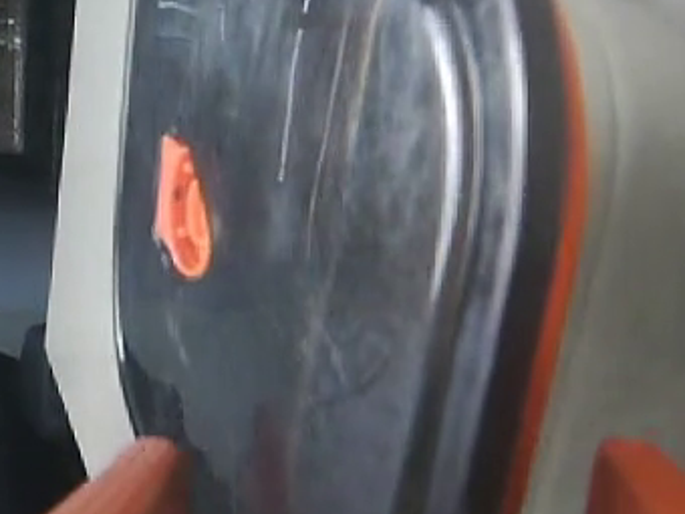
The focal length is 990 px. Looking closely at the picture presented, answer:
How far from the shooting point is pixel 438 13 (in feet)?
0.38

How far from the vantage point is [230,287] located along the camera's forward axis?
18.5 cm

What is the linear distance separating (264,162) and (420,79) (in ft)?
0.18

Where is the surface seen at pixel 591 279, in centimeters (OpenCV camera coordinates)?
(3.5, 0.3, 13.8)

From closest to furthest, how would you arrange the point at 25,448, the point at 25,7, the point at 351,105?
the point at 351,105
the point at 25,448
the point at 25,7

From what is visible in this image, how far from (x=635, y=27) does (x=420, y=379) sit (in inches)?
2.87

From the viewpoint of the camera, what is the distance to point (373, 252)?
130mm

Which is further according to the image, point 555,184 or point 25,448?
point 25,448

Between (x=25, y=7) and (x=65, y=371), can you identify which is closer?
(x=65, y=371)

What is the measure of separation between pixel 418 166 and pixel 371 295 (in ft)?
0.07

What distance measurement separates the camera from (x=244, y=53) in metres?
0.18

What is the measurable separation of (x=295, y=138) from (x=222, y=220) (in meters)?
0.04

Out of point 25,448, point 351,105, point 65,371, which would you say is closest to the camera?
point 351,105

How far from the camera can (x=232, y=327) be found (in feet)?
0.60

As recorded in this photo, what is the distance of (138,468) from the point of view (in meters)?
0.10

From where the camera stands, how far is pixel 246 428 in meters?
0.18

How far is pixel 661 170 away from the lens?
143 mm

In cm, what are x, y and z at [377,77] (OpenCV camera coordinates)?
(0.5, -2.3, 12.9)

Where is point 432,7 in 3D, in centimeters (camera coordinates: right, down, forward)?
(1.1, -3.0, 11.7)

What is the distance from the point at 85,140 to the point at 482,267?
0.70 m

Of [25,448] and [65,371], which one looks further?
[25,448]

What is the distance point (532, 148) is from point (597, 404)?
0.06 meters

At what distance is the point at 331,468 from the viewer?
0.14 metres
